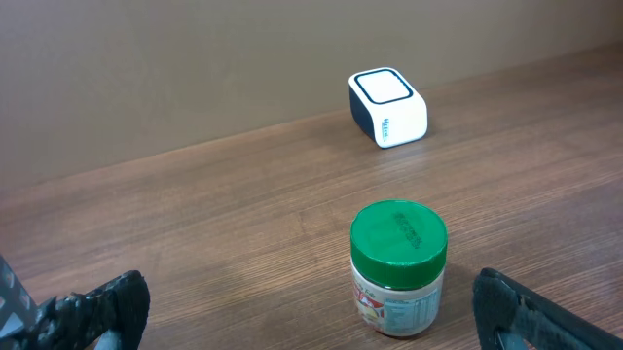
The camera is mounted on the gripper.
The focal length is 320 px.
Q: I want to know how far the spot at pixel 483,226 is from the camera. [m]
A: 0.319
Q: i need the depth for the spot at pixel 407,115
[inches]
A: 18.1
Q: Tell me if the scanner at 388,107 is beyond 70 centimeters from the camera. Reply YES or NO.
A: NO
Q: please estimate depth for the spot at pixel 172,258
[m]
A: 0.342
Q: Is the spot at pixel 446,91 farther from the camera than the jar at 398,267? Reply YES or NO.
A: YES
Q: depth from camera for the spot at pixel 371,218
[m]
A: 0.229
